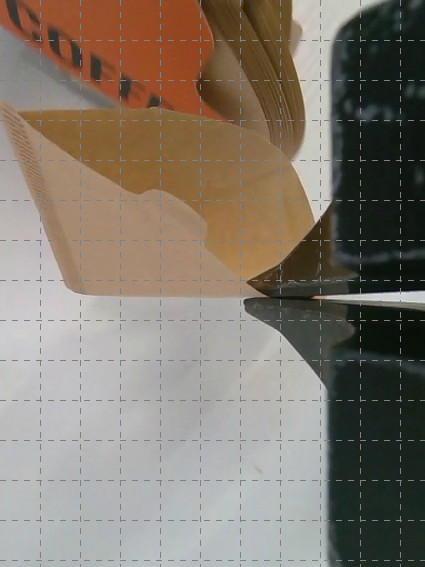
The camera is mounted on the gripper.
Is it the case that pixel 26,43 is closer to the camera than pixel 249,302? no
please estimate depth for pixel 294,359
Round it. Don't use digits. twenty-seven centimetres
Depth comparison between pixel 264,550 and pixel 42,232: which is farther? pixel 264,550
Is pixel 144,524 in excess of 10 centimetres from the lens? yes
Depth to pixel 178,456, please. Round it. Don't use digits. twenty-seven centimetres
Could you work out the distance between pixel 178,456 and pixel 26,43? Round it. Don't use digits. twenty-five centimetres
